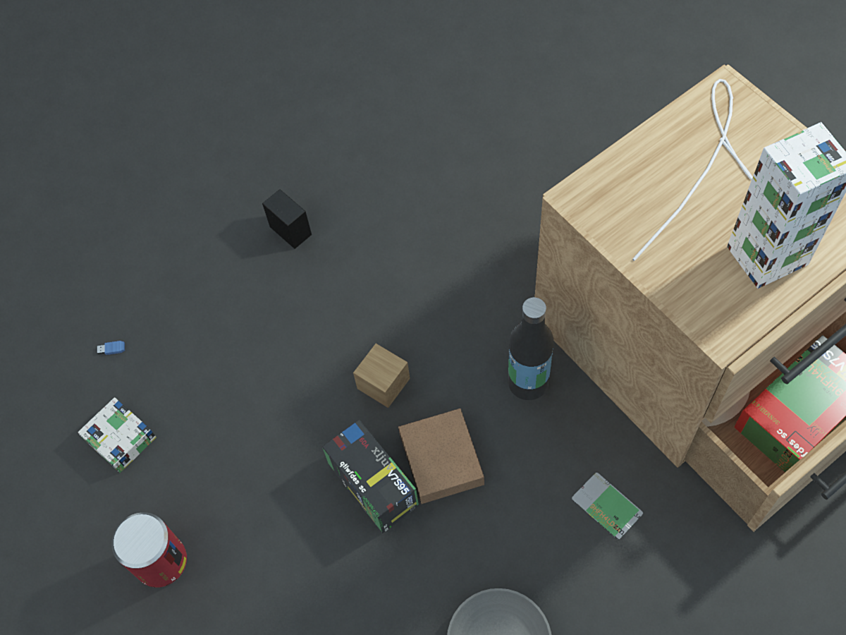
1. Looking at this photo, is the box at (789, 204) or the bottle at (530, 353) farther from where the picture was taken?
the bottle
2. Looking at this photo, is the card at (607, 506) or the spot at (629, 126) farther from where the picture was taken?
the spot at (629, 126)
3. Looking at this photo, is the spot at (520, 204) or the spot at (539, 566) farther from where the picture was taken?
the spot at (520, 204)
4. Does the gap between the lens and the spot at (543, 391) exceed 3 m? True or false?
false
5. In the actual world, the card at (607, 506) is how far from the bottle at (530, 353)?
approximately 0.25 m
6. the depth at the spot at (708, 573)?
approximately 1.47 m
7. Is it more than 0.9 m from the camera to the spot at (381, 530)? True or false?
true
